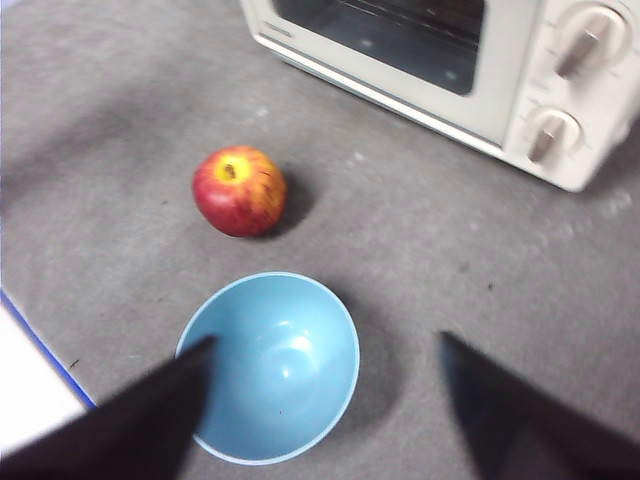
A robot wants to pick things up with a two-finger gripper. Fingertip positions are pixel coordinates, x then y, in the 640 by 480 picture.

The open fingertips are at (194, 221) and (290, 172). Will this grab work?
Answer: Yes

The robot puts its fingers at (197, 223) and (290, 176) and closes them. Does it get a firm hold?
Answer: Yes

